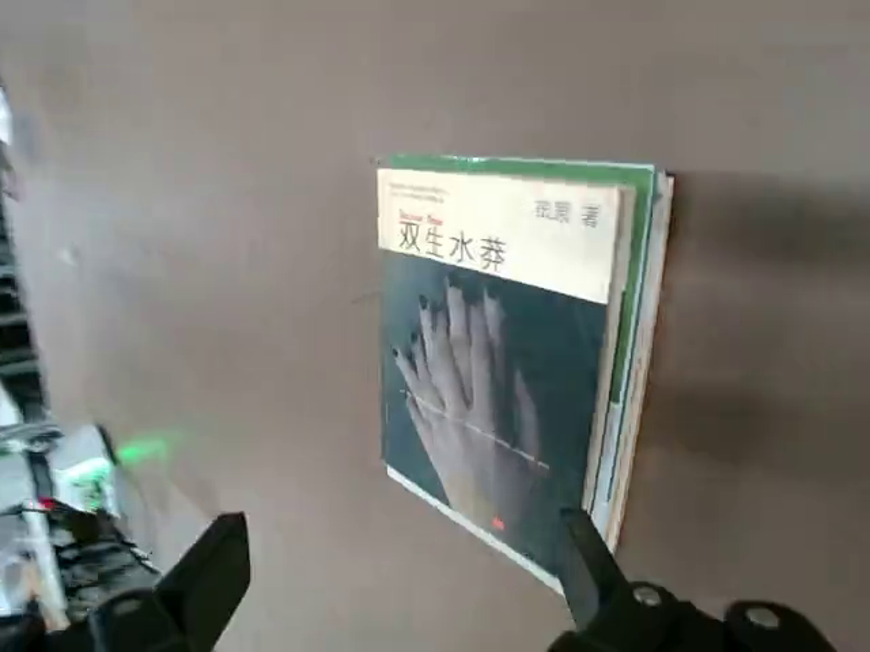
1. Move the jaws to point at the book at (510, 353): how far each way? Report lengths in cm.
5 centimetres right, then 3 centimetres up
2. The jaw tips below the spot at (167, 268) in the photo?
yes
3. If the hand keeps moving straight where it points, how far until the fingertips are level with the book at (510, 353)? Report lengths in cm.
13 centimetres
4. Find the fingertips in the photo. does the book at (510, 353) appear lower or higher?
higher
